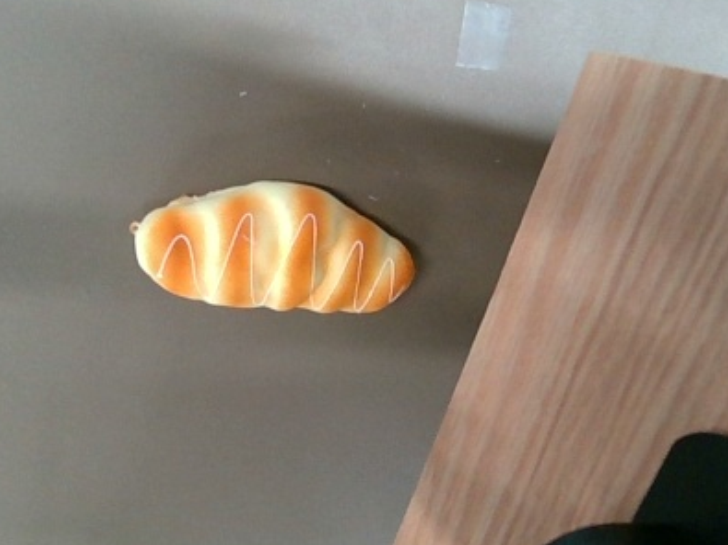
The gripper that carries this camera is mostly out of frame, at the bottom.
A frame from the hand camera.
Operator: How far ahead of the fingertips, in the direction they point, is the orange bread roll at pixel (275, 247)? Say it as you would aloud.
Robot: seven inches
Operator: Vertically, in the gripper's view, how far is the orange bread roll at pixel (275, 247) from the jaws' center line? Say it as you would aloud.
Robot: up: two inches
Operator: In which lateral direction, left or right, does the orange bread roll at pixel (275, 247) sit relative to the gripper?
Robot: left
